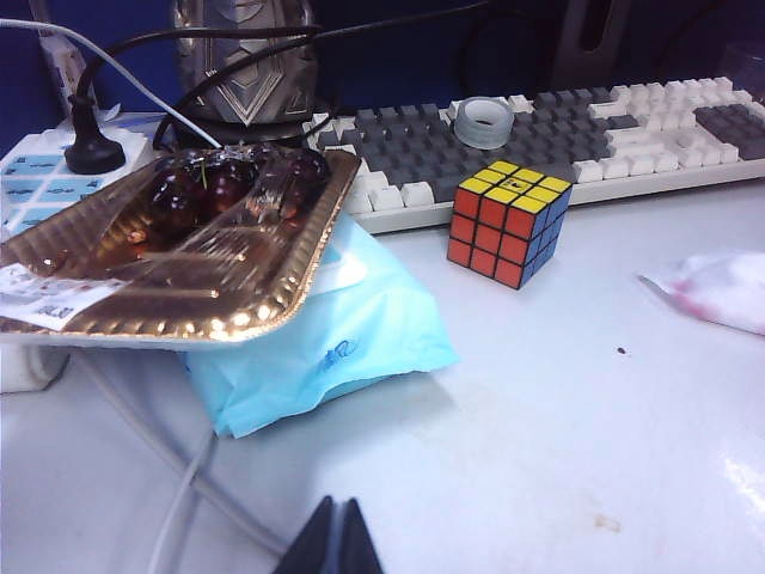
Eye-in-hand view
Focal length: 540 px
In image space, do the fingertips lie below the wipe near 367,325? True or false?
true
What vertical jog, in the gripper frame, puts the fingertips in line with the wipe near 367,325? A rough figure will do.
down 6 centimetres
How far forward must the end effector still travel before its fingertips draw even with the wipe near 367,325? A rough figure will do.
14 centimetres
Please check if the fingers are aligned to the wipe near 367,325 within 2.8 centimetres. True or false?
false
